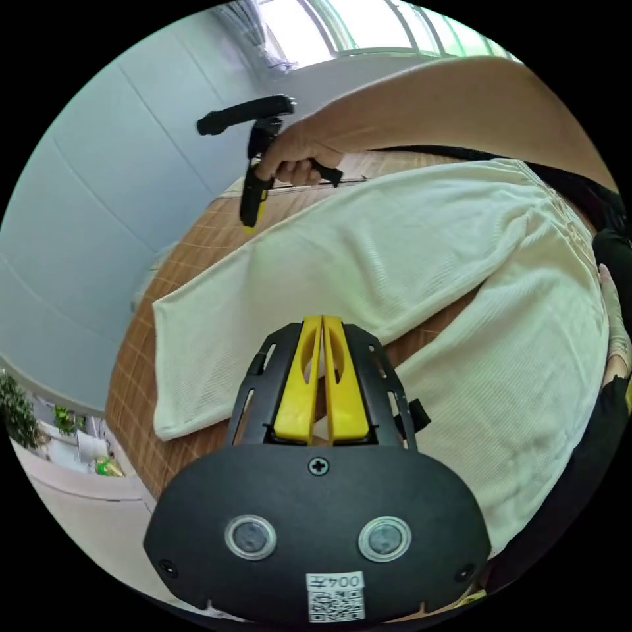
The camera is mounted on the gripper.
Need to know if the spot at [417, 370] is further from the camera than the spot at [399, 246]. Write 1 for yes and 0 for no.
0
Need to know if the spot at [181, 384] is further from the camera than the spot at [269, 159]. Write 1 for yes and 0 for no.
1
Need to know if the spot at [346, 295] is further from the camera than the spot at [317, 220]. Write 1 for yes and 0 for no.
0
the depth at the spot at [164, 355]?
Relative to the camera, the spot at [164, 355] sits at a depth of 26.1 cm.
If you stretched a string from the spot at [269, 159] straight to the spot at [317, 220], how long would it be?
Measured point to point, the spot at [269, 159] and the spot at [317, 220] are 14.0 cm apart.
